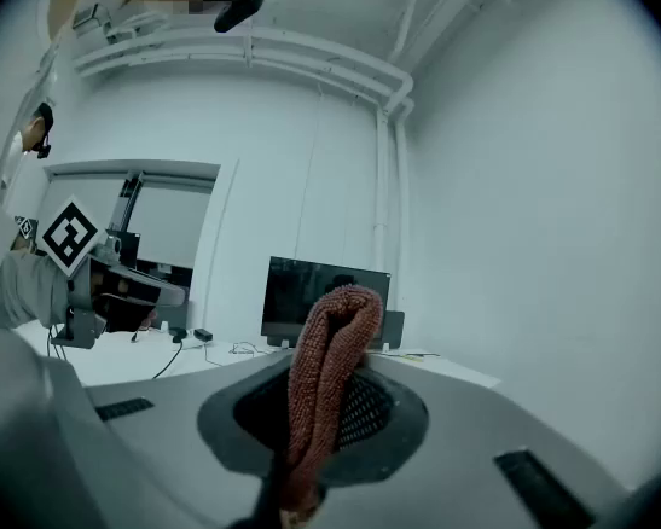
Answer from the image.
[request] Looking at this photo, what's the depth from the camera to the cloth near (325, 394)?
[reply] 7.3 centimetres
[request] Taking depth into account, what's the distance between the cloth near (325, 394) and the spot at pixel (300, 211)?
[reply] 113.5 centimetres
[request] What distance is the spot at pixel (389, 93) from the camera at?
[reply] 121.6 centimetres
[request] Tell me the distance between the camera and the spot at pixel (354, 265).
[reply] 120.1 centimetres
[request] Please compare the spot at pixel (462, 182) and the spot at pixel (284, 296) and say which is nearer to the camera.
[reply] the spot at pixel (284, 296)
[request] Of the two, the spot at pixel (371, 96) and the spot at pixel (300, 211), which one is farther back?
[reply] the spot at pixel (371, 96)
